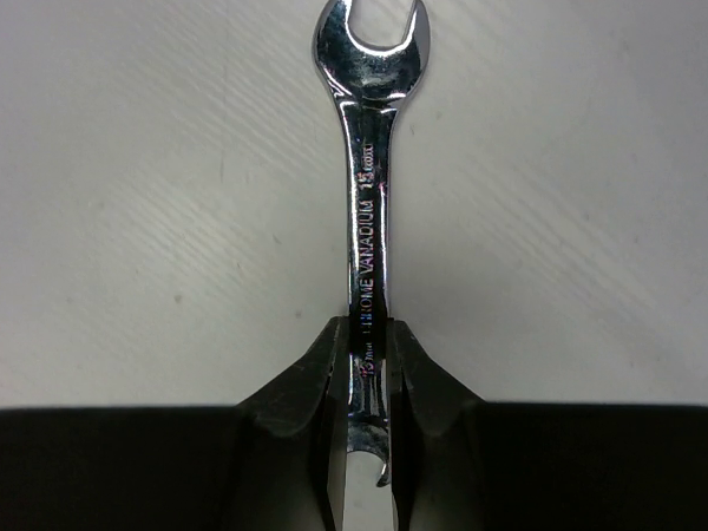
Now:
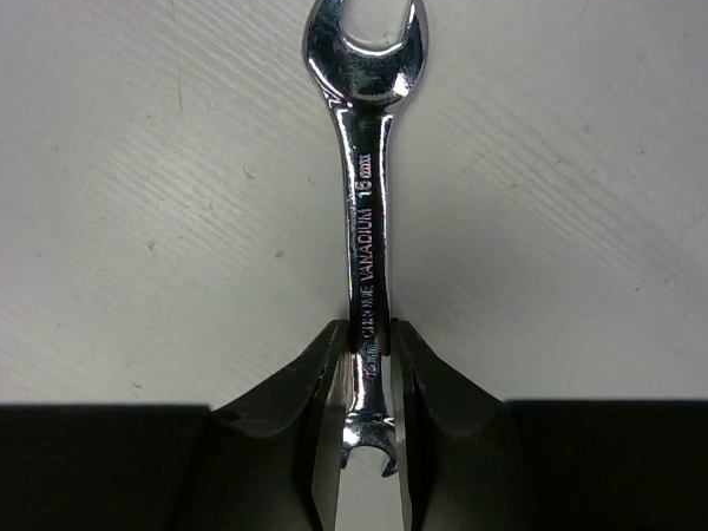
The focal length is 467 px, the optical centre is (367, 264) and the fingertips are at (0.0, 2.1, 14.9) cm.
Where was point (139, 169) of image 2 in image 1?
[176, 228]
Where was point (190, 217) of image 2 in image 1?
[218, 275]
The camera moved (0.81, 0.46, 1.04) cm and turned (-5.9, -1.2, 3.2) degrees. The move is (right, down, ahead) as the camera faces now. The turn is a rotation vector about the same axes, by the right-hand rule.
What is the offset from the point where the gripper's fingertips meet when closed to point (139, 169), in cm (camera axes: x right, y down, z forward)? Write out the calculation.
Match in image 1: (176, 228)
Lens distortion: small
With the camera's turn undone = (176, 228) rotated by (5.9, 1.2, -3.2) degrees = (182, 190)
Parallax in x = 182 − 139 = 43 px
Pixels from centre = 182 − 367 = -185 px
Depth = (focal length × move right − pixels from centre × move ahead) / parallax = (467 × 0.81 − (-185) × 1.04) / 43 = (378.27 − (-192.4)) / 43 = 570.67 / 43 = 13.3 cm
Right of the camera = (x − centre x) × depth / focal length = (139 − 367) × 13.3 / 467 = -6.5 cm
Down from the camera = (y − centre y) × depth / focal length = (169 − 264) × 13.3 / 467 = -2.7 cm
Offset = (right, down, depth) − fingertips = (-6.5, -2.7, 13.3) − (0.0, 2.1, 14.9) = (-6.5, -4.8, -1.6) cm
Is that point where the fingertips would close? no
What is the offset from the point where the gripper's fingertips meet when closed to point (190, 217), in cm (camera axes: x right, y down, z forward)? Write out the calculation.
Match in image 1: (218, 275)
Lens distortion: small
With the camera's turn undone = (218, 275) rotated by (5.9, 1.2, -3.2) degrees = (228, 235)
Parallax in x = 228 − 190 = 38 px
Pixels from centre = 228 − 367 = -139 px
Depth = (focal length × move right − pixels from centre × move ahead) / parallax = (467 × 0.81 − (-139) × 1.04) / 38 = (378.27 − (-144.56)) / 38 = 522.83 / 38 = 13.8 cm
Right of the camera = (x − centre x) × depth / focal length = (190 − 367) × 13.8 / 467 = -5.2 cm
Down from the camera = (y − centre y) × depth / focal length = (217 − 264) × 13.8 / 467 = -1.4 cm
Offset = (right, down, depth) − fingertips = (-5.2, -1.4, 13.8) − (0.0, 2.1, 14.9) = (-5.2, -3.5, -1.1) cm
Is that point where the fingertips would close? no
